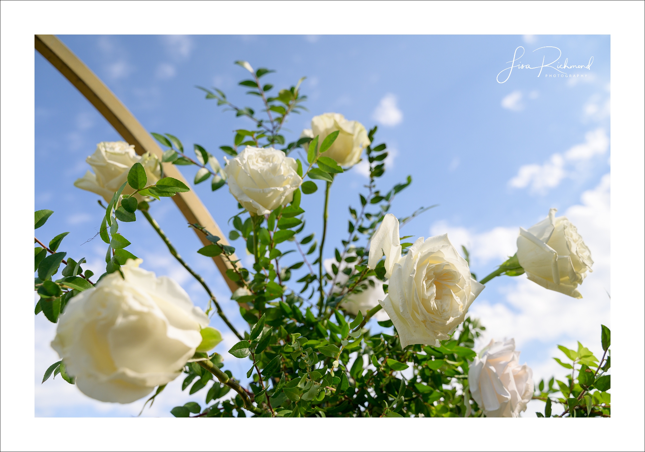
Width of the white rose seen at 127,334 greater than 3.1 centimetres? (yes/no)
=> Yes.
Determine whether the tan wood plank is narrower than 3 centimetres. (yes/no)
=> No.
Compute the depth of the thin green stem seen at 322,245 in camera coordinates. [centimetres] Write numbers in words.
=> Fifty centimetres.
